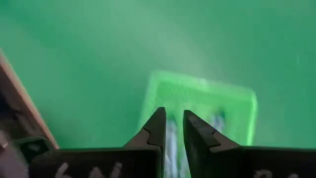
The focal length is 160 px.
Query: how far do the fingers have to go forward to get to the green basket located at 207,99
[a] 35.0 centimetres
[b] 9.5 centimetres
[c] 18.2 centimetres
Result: [b] 9.5 centimetres
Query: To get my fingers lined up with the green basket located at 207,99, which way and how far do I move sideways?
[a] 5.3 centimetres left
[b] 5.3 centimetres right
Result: [b] 5.3 centimetres right
